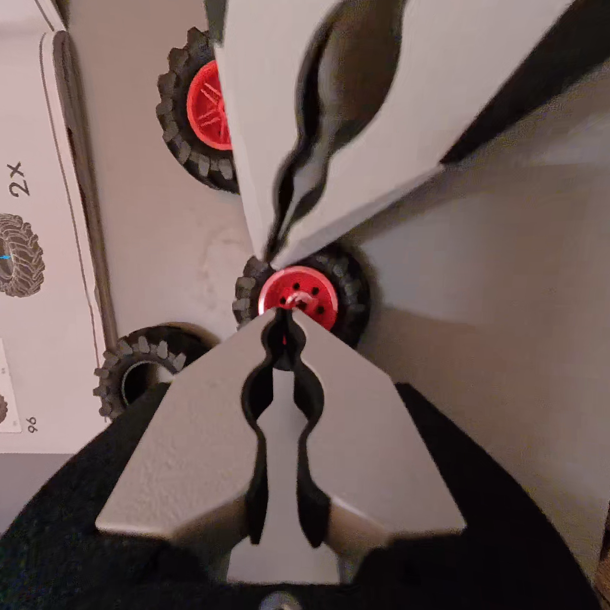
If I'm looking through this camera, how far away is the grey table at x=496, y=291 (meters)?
0.169 metres.

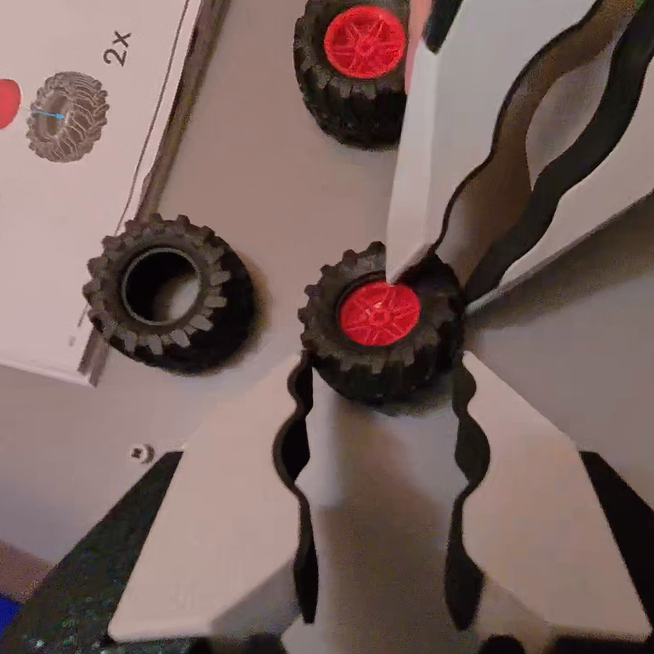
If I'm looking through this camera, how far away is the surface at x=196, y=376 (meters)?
0.188 metres.

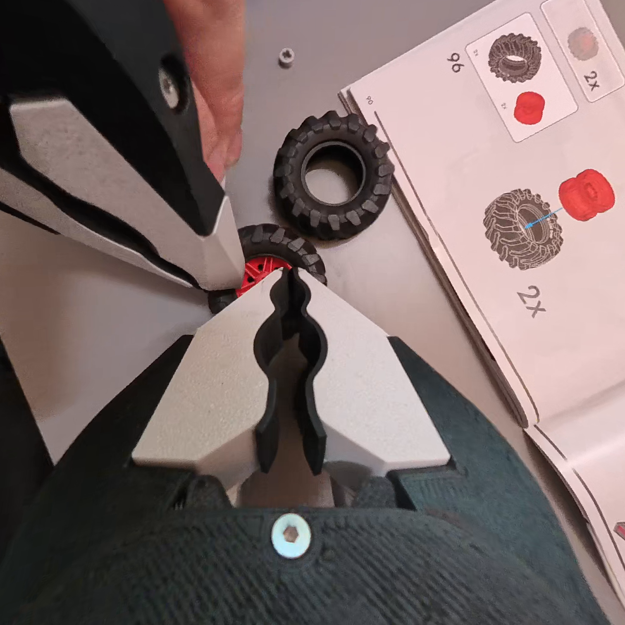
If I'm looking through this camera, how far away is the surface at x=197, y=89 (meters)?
0.078 metres.

